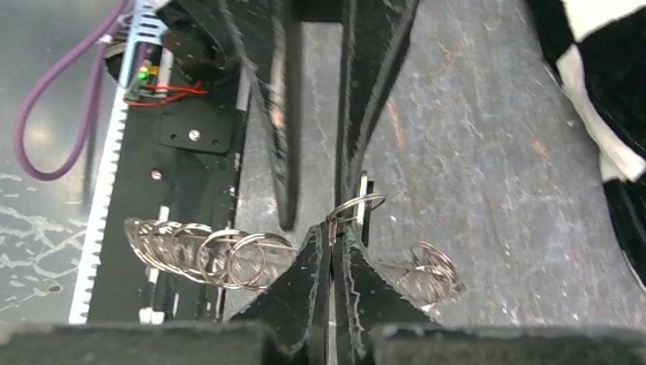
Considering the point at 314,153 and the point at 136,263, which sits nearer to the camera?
the point at 136,263

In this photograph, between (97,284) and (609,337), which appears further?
(97,284)

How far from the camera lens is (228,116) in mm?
503

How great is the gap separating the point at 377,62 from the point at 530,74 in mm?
522

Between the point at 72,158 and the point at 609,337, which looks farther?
the point at 72,158

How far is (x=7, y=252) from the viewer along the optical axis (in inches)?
17.56

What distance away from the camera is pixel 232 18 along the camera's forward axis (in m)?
0.130

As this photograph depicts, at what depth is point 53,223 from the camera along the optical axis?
458 millimetres

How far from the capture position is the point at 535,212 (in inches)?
21.55

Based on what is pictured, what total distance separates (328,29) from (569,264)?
373mm

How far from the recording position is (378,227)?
1.682 ft

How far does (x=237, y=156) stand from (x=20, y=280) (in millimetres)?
220

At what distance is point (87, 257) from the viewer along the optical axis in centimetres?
45.7

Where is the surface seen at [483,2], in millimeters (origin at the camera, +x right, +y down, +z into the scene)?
(198, -221, 603)

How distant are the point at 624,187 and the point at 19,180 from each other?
24.52 inches

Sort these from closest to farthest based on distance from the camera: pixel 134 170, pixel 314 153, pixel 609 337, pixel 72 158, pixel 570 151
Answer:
1. pixel 609 337
2. pixel 72 158
3. pixel 134 170
4. pixel 314 153
5. pixel 570 151

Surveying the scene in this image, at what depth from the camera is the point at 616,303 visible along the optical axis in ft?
1.765

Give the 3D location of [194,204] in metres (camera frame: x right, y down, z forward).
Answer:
(-0.123, 0.021, 0.484)

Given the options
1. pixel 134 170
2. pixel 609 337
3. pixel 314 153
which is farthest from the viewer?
pixel 314 153

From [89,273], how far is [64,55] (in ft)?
0.709

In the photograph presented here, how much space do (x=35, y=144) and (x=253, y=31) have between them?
0.423 meters

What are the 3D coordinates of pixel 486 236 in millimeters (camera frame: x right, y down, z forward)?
(176, 58, 531)

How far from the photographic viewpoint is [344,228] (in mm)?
140
